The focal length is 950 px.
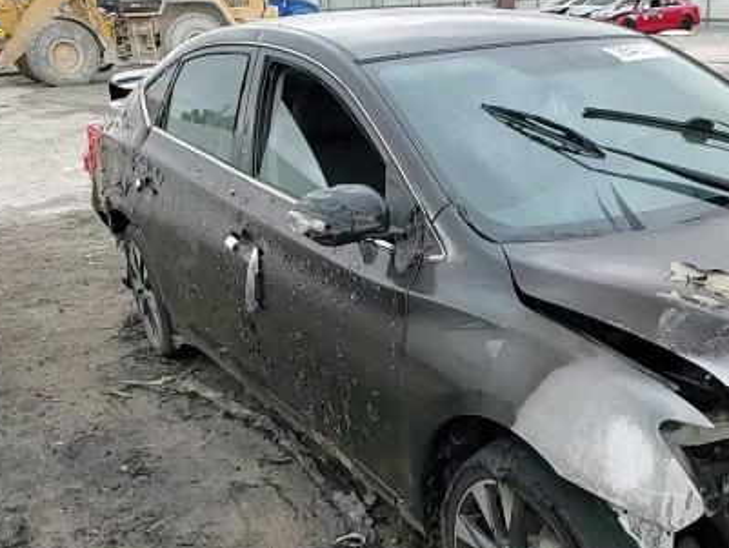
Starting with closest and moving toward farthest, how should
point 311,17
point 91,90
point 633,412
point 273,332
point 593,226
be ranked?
point 633,412 < point 593,226 < point 273,332 < point 311,17 < point 91,90

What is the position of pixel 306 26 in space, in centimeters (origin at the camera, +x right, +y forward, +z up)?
(-22, 368, 93)

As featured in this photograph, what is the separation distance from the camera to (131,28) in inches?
742

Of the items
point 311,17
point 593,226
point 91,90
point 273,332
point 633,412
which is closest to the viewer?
point 633,412

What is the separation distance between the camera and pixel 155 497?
3699mm

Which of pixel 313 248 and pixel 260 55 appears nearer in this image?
pixel 313 248

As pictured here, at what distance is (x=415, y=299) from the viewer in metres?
2.62

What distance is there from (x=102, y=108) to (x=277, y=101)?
12.7 metres

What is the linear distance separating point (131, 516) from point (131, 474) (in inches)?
13.4

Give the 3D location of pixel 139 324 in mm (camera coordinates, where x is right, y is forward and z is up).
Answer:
(-1302, 5599, -300)

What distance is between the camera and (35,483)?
12.7 feet

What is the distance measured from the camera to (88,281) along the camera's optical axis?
21.5 feet

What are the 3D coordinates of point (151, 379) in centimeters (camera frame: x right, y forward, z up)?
(-106, 482, -53)

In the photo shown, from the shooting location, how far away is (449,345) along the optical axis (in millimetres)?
2489

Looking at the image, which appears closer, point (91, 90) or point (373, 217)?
point (373, 217)

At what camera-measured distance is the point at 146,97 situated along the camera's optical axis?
15.5 feet

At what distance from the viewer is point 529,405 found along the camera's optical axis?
2.22 m

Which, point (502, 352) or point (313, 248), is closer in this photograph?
point (502, 352)

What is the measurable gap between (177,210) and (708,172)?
215 cm

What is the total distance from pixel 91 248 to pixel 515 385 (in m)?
5.66

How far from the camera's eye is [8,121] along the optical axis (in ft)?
47.7

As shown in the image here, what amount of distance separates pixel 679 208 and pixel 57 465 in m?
2.72

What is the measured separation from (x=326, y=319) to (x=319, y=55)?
3.04ft
